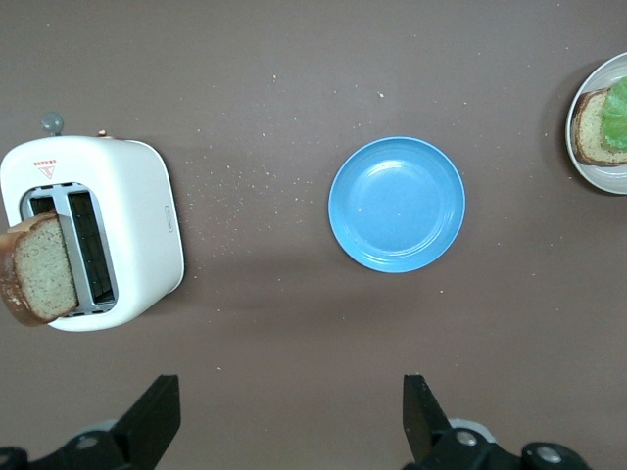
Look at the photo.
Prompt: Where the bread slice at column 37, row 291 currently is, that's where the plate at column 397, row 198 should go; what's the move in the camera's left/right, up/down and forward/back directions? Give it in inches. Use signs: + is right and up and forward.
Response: (-15.6, -4.4, -7.6)

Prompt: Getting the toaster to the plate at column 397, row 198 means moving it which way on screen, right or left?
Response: right

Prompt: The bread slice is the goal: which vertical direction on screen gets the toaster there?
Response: down

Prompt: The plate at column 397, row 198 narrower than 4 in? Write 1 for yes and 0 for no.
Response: 0

